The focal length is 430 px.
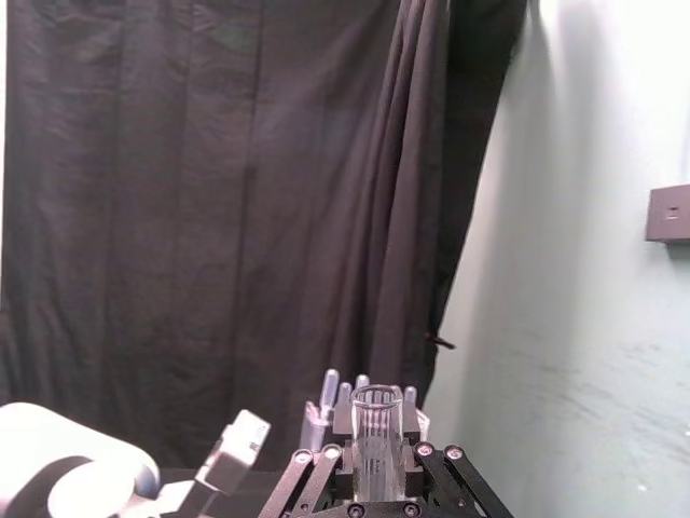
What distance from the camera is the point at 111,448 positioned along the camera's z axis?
15.06 inches

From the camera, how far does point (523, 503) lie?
3.079ft

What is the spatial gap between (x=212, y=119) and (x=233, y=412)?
804 millimetres

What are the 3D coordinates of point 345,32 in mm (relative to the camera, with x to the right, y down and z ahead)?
(-11, -659, 1194)

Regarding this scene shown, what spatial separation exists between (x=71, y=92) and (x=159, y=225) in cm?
39.7

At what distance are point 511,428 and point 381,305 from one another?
0.455m

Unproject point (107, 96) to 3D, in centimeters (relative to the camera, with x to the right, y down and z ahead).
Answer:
(-62.8, -43.9, 109.0)

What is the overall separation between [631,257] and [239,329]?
92.8 cm

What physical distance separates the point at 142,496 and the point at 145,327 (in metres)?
0.857

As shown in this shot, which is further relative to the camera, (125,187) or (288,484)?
(125,187)

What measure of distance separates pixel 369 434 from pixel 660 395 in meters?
0.740

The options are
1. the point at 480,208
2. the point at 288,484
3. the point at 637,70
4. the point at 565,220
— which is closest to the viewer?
the point at 288,484

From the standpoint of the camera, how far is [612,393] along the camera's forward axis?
29.92 inches

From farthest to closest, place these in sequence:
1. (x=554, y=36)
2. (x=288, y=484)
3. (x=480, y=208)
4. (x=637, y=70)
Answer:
(x=480, y=208) → (x=554, y=36) → (x=637, y=70) → (x=288, y=484)

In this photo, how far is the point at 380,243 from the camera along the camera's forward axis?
39.07 inches

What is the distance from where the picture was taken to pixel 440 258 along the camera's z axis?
1168 mm

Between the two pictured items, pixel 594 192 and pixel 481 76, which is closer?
pixel 594 192

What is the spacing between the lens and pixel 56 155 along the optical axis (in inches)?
42.20

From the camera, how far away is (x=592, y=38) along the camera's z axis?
93.0cm

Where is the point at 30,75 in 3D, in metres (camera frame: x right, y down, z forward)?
(-0.800, -0.479, 1.056)

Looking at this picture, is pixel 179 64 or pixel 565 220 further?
pixel 179 64

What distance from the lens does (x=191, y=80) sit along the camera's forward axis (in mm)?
1126

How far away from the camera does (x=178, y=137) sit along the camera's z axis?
112.3 cm
